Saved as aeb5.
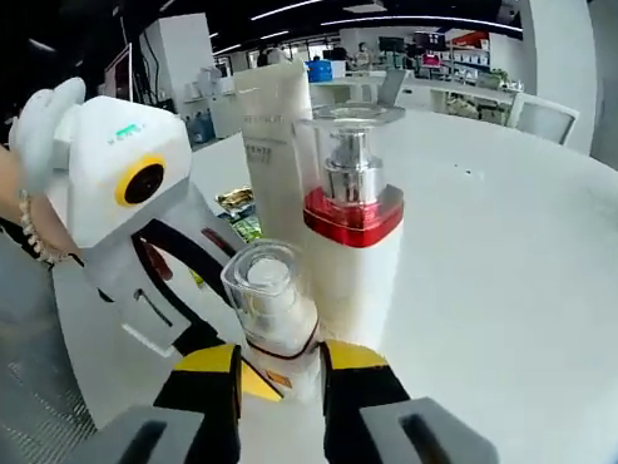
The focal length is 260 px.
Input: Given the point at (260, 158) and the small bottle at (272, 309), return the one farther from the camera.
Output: point at (260, 158)
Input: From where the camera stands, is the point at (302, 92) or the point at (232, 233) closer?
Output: point at (302, 92)
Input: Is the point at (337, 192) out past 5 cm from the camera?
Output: yes
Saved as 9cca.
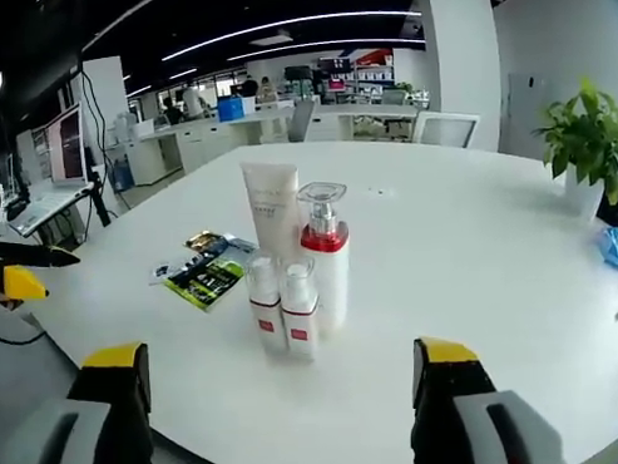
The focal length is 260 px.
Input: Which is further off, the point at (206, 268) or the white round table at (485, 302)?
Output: point at (206, 268)
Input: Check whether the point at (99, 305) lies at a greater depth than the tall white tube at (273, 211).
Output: yes
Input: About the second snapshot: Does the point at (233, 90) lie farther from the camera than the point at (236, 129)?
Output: yes
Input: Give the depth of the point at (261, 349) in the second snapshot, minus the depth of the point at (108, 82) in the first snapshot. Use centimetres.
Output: -32.0
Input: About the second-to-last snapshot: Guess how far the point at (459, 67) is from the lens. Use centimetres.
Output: 362.2
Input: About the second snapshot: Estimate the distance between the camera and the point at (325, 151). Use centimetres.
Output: 100.0
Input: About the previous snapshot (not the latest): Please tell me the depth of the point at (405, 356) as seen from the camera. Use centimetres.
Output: 17.2
